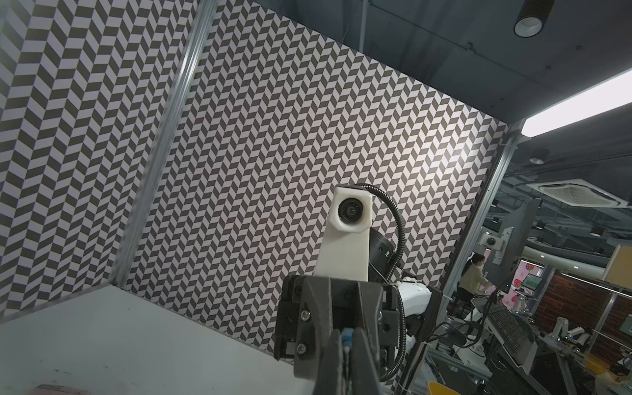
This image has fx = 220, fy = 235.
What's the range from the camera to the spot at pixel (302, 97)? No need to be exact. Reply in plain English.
The depth is 69 cm.
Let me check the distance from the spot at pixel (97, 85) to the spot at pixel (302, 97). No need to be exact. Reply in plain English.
They're about 47 cm apart.
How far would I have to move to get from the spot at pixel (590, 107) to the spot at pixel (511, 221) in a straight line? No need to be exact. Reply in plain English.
My estimate is 32 cm.
